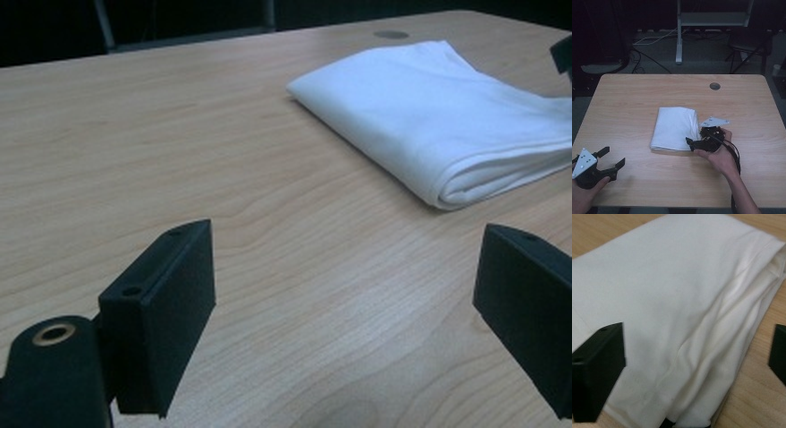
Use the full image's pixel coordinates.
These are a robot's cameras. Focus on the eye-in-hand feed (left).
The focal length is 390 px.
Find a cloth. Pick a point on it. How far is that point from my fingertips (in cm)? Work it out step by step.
Where the fingertips would meet: at (340, 240), depth ~ 11.4 cm
Cloth: at (455, 115), depth ~ 25.2 cm
Ahead = object depth - fingertip depth = 25.2 - 11.4 = 13.8 cm
Right of the fingertips ~ 8.6 cm
Down from the fingertips ~ -7.3 cm
Distance = sqrt(ahead**2 + right**2 + down**2) = sqrt(13.8**2 + 8.6**2 + (-7.3)**2) = 17.8 cm
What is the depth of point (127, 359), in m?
0.065
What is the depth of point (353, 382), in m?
0.134
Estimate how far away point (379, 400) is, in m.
0.129
